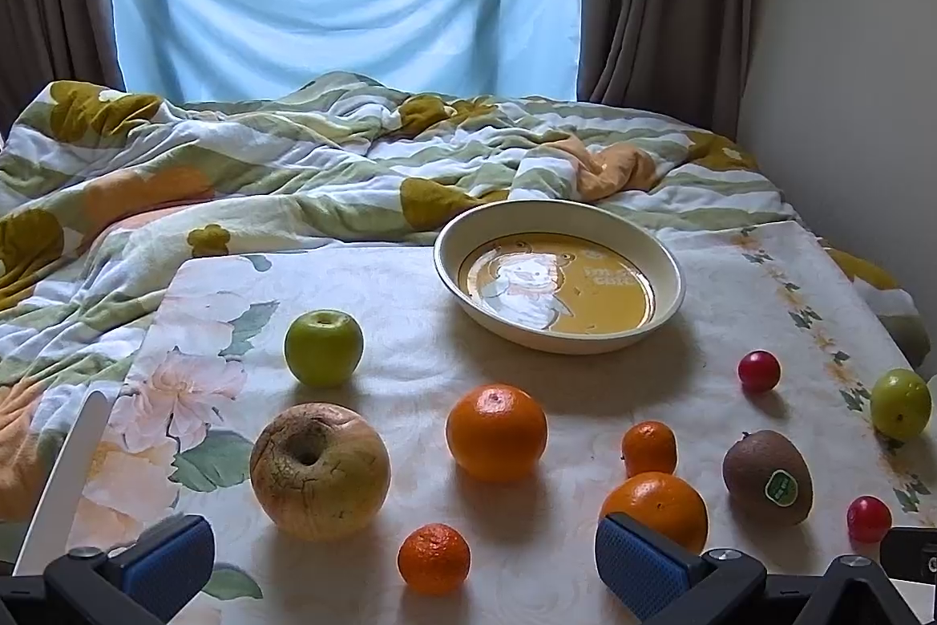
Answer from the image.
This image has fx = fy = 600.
straight-line distance the plate at <666, 273> to the bench at <373, 282> (m) ... 0.24
straight-line distance the small mandarin at <434, 558> to the wrinkly apple at <319, 470> (m) ... 0.07
straight-line distance the big orange at <495, 432> to the green apple at <323, 347> (m) ... 0.12
more remote of the big orange at <495, 432> and the small mandarin at <434, 558> ... big orange
the green apple at <323, 347> or the wrinkly apple at <319, 470> in front ... wrinkly apple
gripper opening for the small mandarin at <434, 558> (m) ... 0.04
